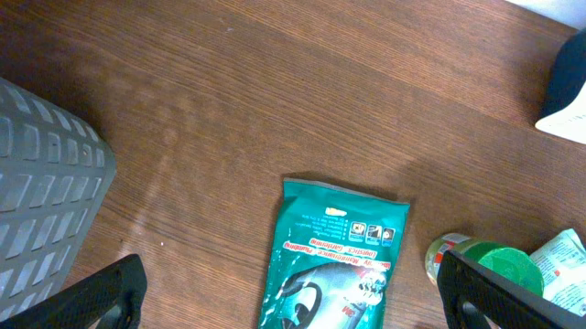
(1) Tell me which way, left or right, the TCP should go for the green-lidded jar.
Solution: Right for the green-lidded jar.
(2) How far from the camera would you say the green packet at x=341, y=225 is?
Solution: Depth: 31.4 cm.
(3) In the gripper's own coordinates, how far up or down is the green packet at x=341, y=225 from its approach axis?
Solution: For the arm to point straight at the green packet at x=341, y=225, its up/down shift in gripper coordinates is 12.3 cm down.
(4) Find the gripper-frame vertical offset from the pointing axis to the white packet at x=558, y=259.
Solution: The up/down move of the end effector in its own frame that lines it up with the white packet at x=558, y=259 is 15.9 cm down.
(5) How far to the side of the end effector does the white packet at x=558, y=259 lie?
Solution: Roughly 28.6 cm to the right for the white packet at x=558, y=259.
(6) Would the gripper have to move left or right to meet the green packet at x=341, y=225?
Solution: Easy: right.
